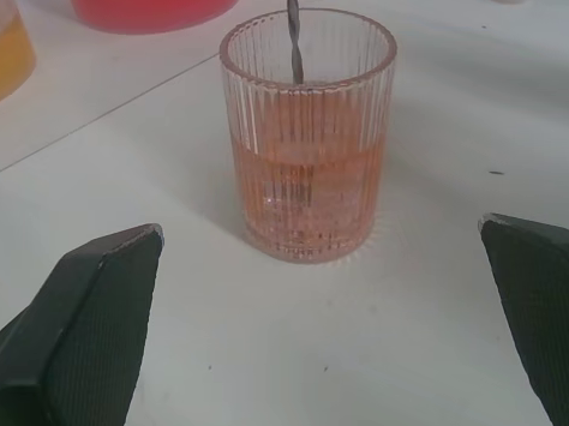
How far does the camera sit from the point at [337, 33] in millimetres? Leave out the unit. -> 201
How far are the point at [337, 33] and the point at [172, 153] from each other in millimetres? Leave out the unit. -> 139
From the camera, how far is the point at [127, 192] in millimetres? Leave out the unit. -> 273
Estimate the distance from the camera to the point at [18, 78]. (Unit: millimetres) Leave out the unit. -> 365
Is the distance from the camera to the point at [217, 325] greater than the distance to the point at [141, 203]? -> no
the point at [157, 246] or the point at [172, 153] nearer to camera -> point at [157, 246]
